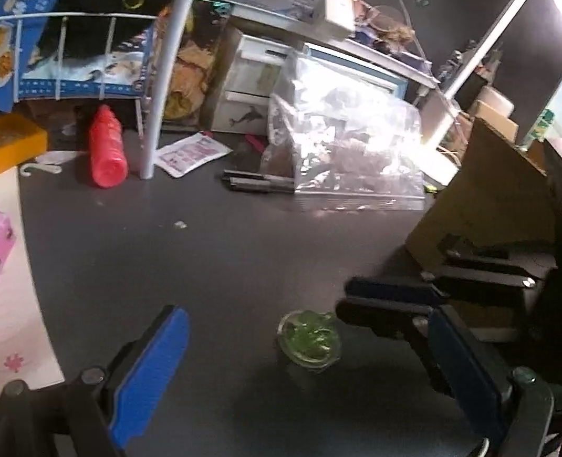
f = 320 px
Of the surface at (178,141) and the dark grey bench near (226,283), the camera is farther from the surface at (178,141).
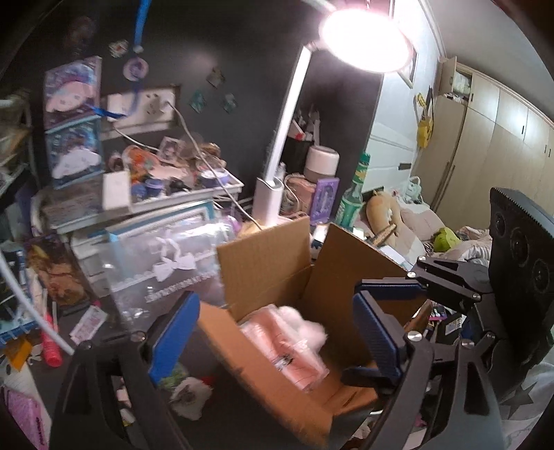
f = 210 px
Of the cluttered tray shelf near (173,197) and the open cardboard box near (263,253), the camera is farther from the cluttered tray shelf.
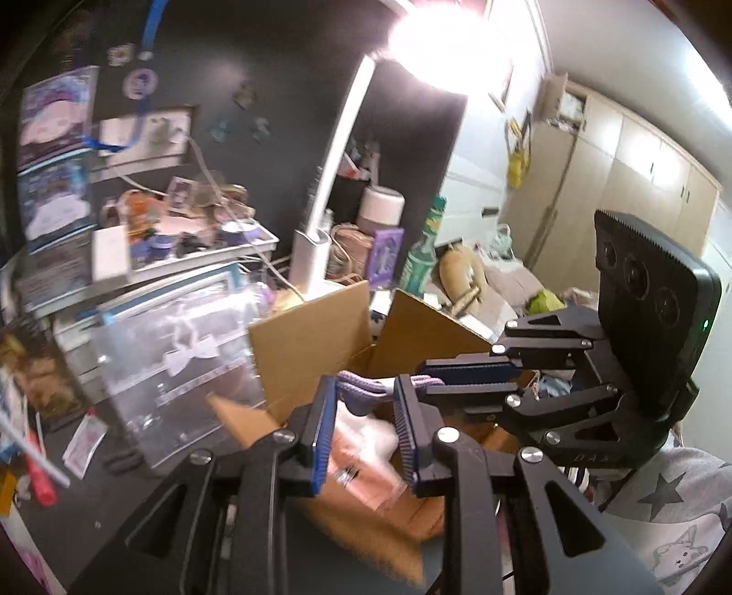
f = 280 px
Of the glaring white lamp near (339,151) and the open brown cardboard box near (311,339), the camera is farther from the glaring white lamp.
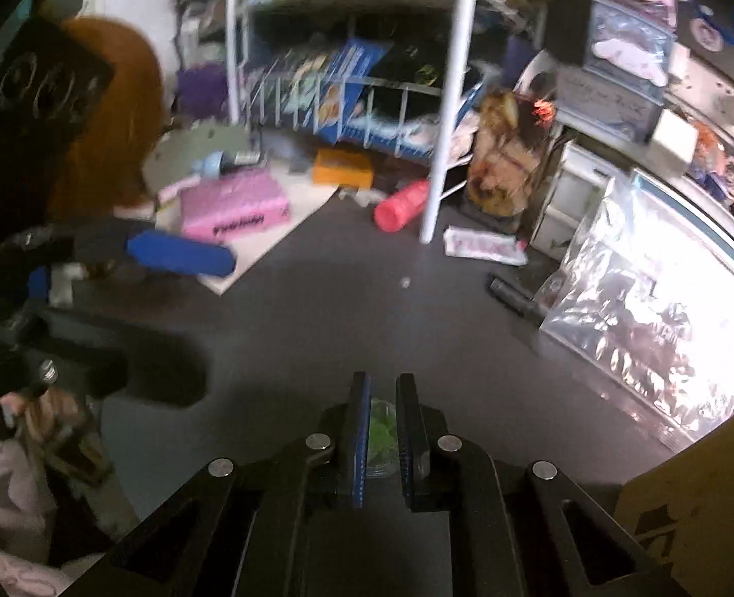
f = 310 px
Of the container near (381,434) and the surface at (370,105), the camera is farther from the surface at (370,105).
